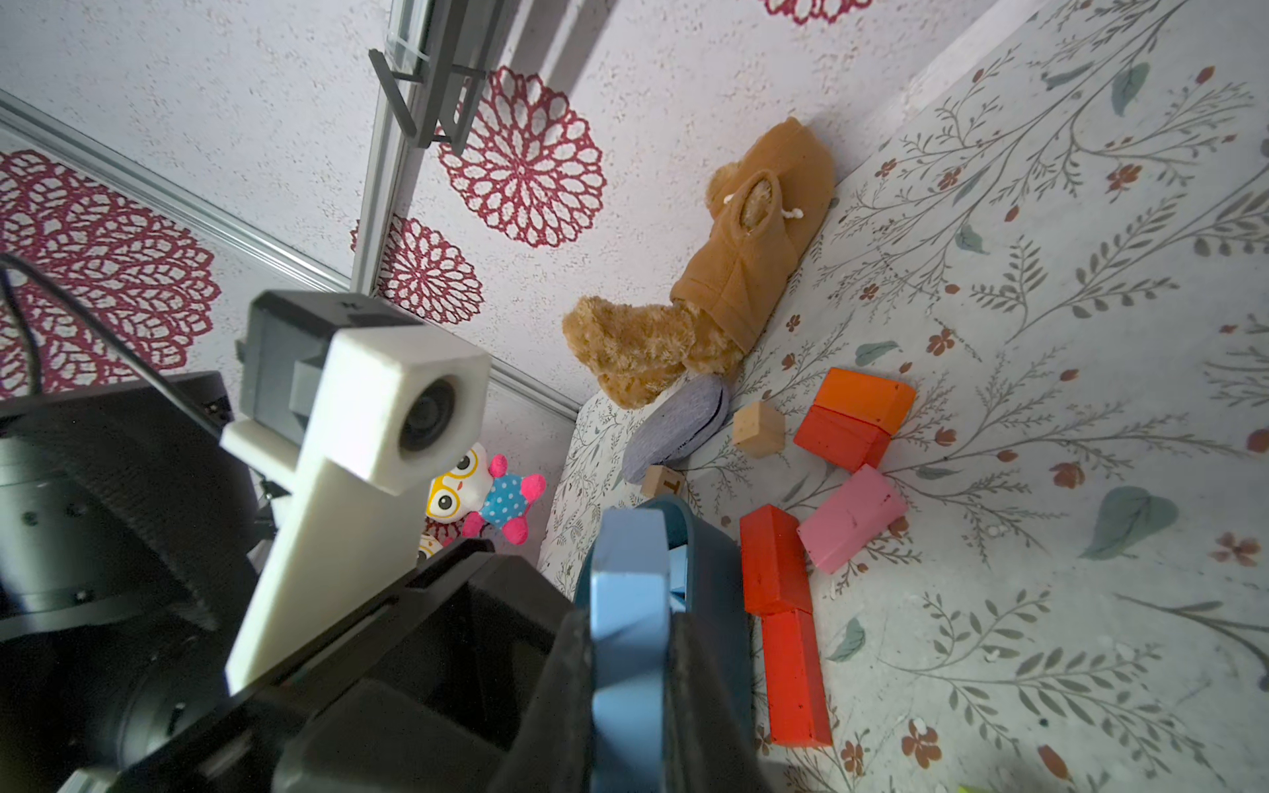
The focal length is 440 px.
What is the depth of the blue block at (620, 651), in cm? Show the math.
Real span ≈ 1.3 cm
Edges: (593, 651), (667, 651)
Apparent span = 667 − 593 = 74 px
Distance = focal length × real span / apparent span = 440 × 1.3 / 74 = 7.7 cm
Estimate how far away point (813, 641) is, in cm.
26.0
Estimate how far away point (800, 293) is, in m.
0.420
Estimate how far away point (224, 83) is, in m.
0.530
